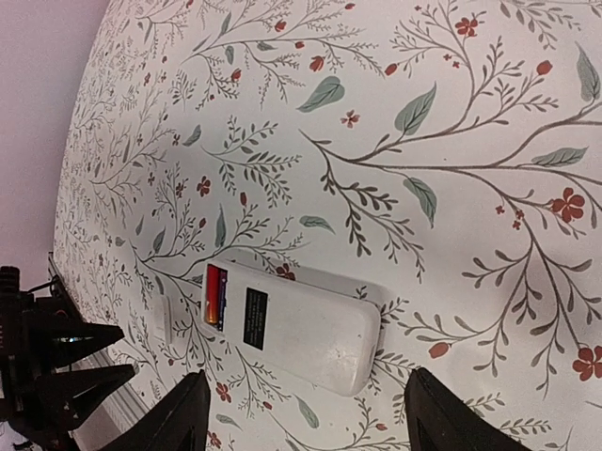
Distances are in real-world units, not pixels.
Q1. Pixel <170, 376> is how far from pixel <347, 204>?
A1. Somewhere around 24.9 cm.

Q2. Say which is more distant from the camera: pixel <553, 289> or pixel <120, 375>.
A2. Pixel <120, 375> sits farther back.

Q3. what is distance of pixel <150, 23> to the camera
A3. 34.8 cm, roughly.

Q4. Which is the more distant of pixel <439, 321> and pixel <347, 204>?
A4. Pixel <347, 204>, it's more distant.

